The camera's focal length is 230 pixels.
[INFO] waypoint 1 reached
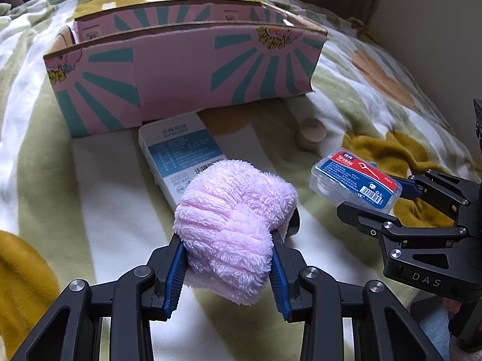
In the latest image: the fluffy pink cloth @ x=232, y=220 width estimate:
50 mm
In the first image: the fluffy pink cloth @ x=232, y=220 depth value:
105 mm
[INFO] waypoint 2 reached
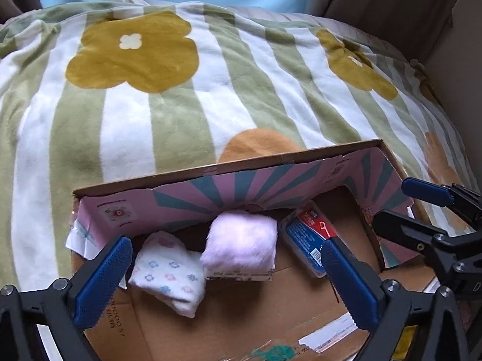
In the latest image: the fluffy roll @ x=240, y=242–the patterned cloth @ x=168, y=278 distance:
71 mm
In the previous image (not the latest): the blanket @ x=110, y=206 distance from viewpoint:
185 mm
